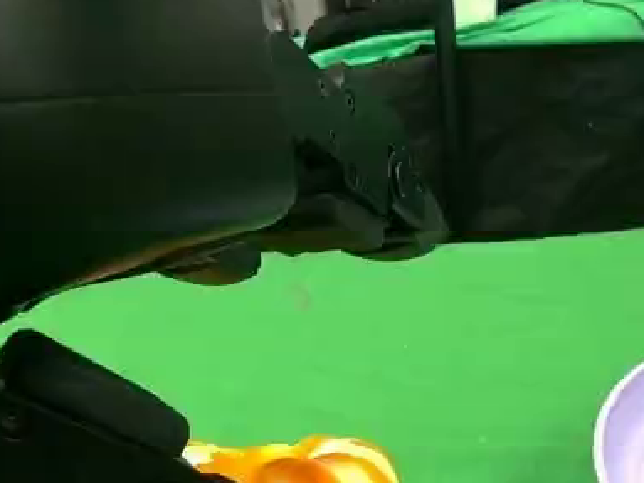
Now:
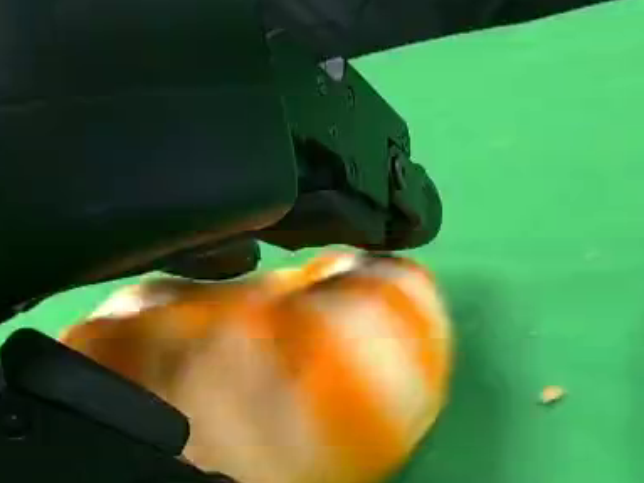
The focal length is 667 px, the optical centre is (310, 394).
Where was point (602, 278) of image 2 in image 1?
[490, 455]
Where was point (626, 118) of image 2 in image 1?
[496, 339]
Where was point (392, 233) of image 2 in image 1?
on the gripper
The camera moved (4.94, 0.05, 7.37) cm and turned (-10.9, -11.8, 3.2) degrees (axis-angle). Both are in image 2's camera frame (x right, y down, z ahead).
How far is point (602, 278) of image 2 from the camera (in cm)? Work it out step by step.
Match in image 1: (490, 455)
Lens distortion: small
With the camera's turn undone = (490, 455) rotated by (10.9, 11.8, -3.2) degrees = (649, 312)
Shift in x = 649 - 602 = 47 px
Pixels from centre = 649 - 310 = 339 px
Depth = (focal length × move right - pixels from centre × move ahead) / shift = (667 × 4.94 - 339 × 7.37) / 47 = (3294.98 - 2498.43) / 47 = 796.55 / 47 = 16.9 cm
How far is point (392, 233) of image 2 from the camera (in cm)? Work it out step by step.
Match in image 1: it moves with the camera, so can't triangulate
Estimated depth ≈ 15.2 cm
